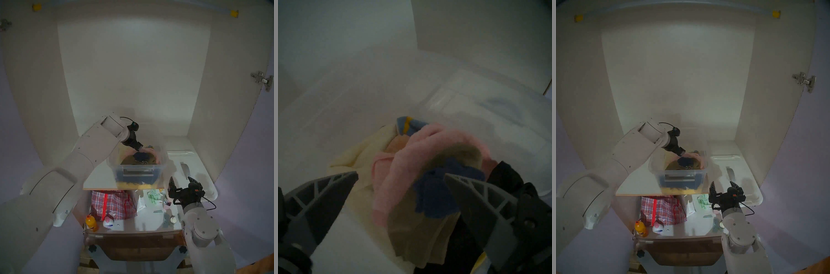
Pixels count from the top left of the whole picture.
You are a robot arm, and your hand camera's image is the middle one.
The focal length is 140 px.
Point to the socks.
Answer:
(437, 193)

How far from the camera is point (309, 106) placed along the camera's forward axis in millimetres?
334

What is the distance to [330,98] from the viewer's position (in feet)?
1.233

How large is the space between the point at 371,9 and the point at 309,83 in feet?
0.923

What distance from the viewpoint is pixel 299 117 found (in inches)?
12.62

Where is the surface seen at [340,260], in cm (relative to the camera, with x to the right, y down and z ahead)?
(-16.9, 29.2, 24.4)

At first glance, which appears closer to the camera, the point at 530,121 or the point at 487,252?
the point at 487,252

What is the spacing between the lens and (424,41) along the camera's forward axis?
0.528 metres

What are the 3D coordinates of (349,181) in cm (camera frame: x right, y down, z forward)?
(-4.9, 3.4, 9.4)

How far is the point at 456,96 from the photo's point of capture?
17.12 inches

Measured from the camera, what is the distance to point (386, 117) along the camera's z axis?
0.444 m

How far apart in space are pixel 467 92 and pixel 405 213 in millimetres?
400

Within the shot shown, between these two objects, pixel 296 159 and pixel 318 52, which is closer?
pixel 318 52

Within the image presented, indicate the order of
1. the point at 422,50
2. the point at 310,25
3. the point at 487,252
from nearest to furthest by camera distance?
the point at 487,252, the point at 310,25, the point at 422,50

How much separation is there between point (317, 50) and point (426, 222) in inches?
17.52

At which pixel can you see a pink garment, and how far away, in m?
(415, 159), 0.217 m

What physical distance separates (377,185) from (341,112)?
0.330m

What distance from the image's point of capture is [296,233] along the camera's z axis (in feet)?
0.138

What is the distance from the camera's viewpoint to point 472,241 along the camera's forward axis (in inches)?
6.78
